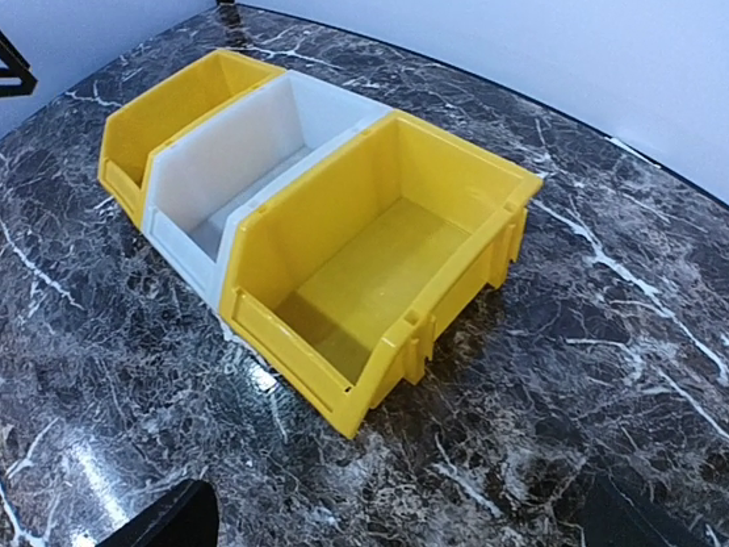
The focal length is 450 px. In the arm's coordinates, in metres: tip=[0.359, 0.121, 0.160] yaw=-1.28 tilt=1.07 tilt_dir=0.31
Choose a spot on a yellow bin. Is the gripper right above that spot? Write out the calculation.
Yellow bin: at (356, 264)
Going straight down, the gripper lands at: (408, 543)
Offset right in the image ≈ -0.036 m
Offset up in the image ≈ 0.186 m
Image right, in the arm's axes = (cos(yaw), sin(yaw)) = (cos(-1.28), sin(-1.28)) = (0.287, -0.958)
Image up, in the arm's axes = (-sin(yaw), cos(yaw)) = (0.958, 0.287)
Move = offset right × image right + offset up × image up = -0.036 × (0.287, -0.958) + 0.186 × (0.958, 0.287) = (0.168, 0.088) m
New position = tip + move = (0.359, 0.121) + (0.168, 0.088) = (0.527, 0.209) m
Distance to move = √(0.168² + 0.088²) = 0.190 m
Lined up (within 0.02 m)? 0.190 ≥ 0.02, so no
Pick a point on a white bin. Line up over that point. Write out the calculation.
White bin: at (248, 150)
Going straight down, the gripper lands at: (408, 543)
Offset right in the image ≈ -0.132 m
Offset up in the image ≈ 0.288 m
Image right, in the arm's axes = (cos(yaw), sin(yaw)) = (cos(-1.28), sin(-1.28)) = (0.287, -0.958)
Image up, in the arm's axes = (-sin(yaw), cos(yaw)) = (0.958, 0.287)
Move = offset right × image right + offset up × image up = -0.132 × (0.287, -0.958) + 0.288 × (0.958, 0.287) = (0.238, 0.209) m
New position = tip + move = (0.359, 0.121) + (0.238, 0.209) = (0.597, 0.330) m
Distance to move = √(0.238² + 0.209²) = 0.317 m
Lined up already (within 0.02 m)? 0.317 ≥ 0.02, so no
